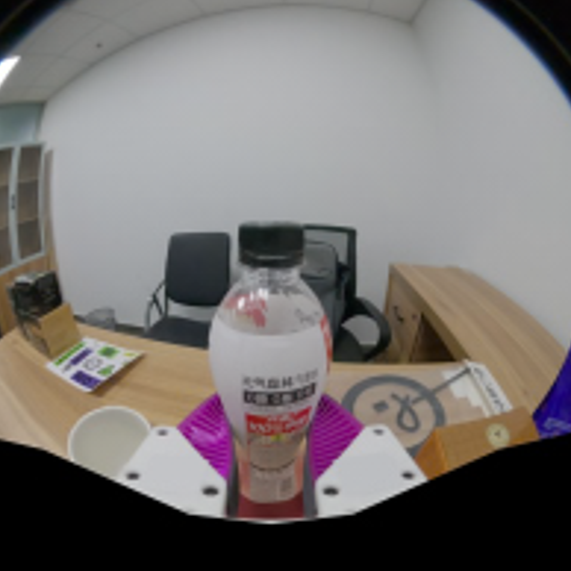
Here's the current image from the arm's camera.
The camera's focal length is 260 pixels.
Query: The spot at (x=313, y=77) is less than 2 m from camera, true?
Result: yes
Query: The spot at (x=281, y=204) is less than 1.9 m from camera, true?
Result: yes
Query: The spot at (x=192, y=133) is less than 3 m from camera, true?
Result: yes
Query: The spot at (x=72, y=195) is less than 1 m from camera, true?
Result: no
